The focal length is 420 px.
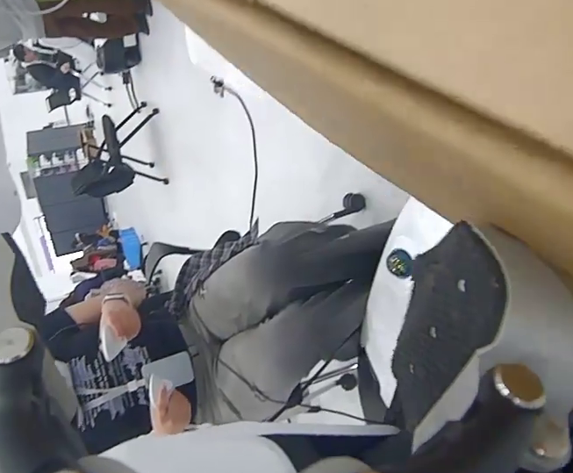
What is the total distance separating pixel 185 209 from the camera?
289.3cm

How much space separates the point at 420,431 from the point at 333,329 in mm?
849

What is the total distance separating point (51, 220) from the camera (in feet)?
14.529

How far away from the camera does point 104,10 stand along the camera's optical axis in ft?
7.850

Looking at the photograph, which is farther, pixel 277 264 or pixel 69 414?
pixel 277 264

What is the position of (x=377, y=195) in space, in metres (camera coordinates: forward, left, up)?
(1.327, -0.276, 0.125)

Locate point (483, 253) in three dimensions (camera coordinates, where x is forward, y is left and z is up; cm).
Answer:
(8.8, -3.9, -0.3)

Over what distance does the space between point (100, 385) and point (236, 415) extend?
0.306 meters

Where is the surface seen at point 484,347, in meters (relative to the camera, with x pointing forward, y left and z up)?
(0.079, -0.035, -0.020)

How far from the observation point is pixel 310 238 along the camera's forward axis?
2.967 feet

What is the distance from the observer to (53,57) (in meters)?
3.134

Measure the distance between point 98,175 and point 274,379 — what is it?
110.35 inches

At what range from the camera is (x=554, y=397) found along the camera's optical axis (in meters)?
0.079

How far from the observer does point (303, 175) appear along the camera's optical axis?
5.333 ft

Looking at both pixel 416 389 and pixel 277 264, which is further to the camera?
pixel 277 264

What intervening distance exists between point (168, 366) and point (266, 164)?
1098mm

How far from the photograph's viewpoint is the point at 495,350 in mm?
78

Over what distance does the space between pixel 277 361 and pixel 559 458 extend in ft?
2.757

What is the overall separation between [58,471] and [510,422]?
0.072 m

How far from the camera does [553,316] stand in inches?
3.12
